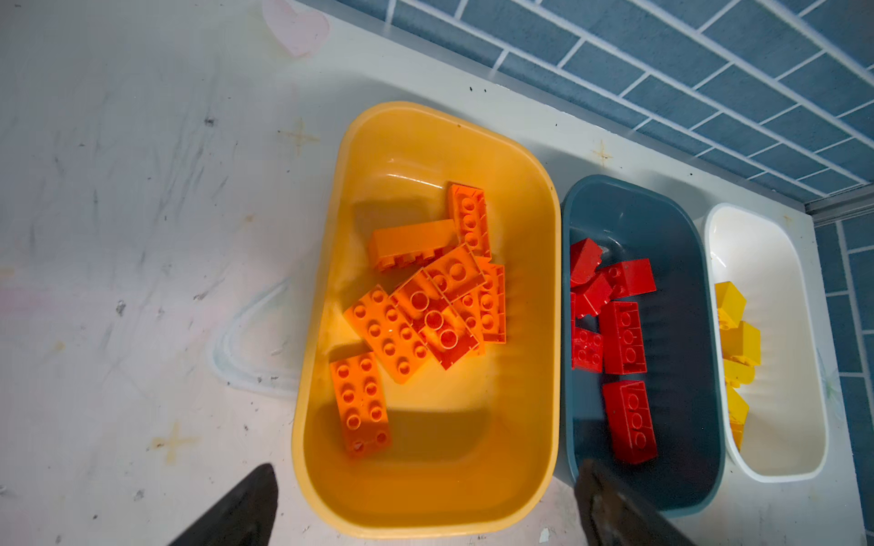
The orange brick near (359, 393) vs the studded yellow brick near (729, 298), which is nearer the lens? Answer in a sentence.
Looking at the orange brick near (359, 393) and the studded yellow brick near (729, 298), what sits nearer the lens is the orange brick.
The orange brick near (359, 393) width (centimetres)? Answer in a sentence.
The width across the orange brick near (359, 393) works out to 3.2cm.
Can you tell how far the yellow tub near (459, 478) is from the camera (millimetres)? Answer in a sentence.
Along the camera's viewing axis, the yellow tub near (459, 478) is 226mm out.
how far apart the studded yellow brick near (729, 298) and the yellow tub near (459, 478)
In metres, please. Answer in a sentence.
The vector from the studded yellow brick near (729, 298) to the yellow tub near (459, 478) has a length of 0.360m.
